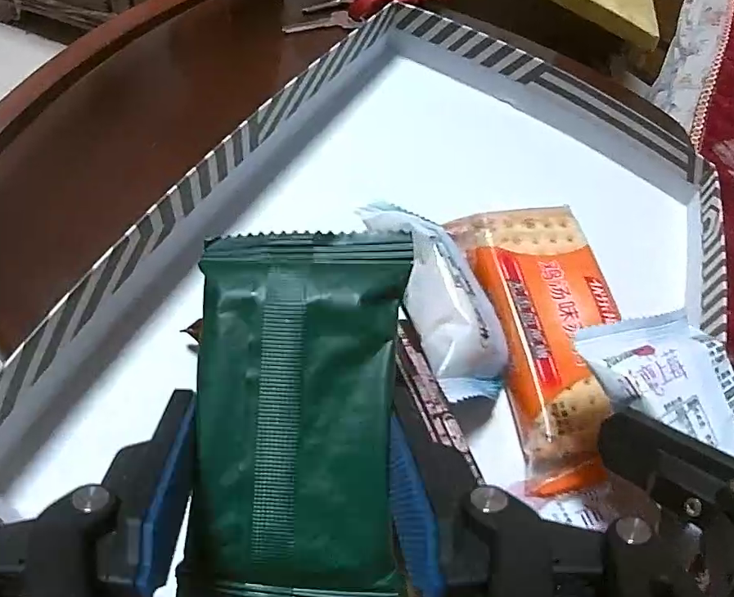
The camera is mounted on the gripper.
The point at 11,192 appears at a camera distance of 200 mm.
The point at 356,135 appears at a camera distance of 246 mm.
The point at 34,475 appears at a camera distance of 139 mm.
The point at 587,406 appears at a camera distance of 170 mm.
